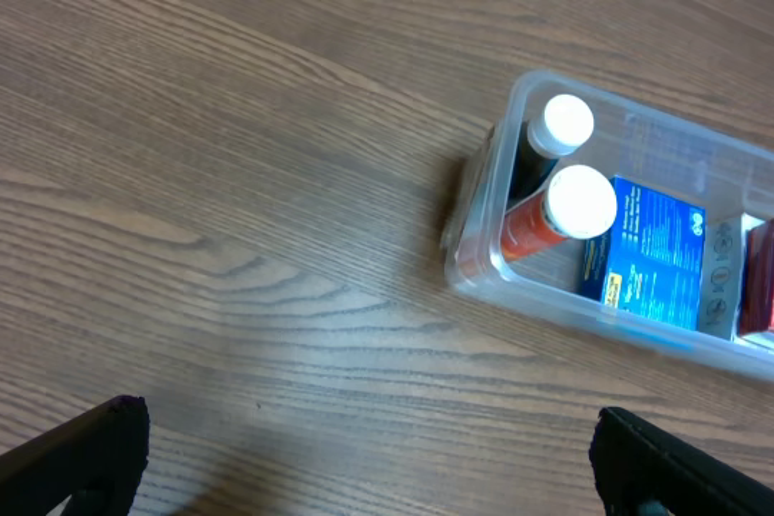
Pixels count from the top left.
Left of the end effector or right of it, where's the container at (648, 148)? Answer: Right.
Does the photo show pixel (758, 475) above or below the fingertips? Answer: Below.
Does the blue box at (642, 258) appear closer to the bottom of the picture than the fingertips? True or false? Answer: False.
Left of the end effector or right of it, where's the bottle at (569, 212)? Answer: Right.
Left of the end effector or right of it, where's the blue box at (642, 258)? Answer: Right.
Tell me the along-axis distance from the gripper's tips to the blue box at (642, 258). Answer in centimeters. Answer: Approx. 23.0 centimeters.
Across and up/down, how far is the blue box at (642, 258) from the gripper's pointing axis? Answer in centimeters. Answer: Right: 19.8 centimeters, down: 7.4 centimeters.
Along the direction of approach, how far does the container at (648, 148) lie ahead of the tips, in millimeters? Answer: Approx. 237 millimeters.
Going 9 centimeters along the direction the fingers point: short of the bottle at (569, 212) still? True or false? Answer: True.
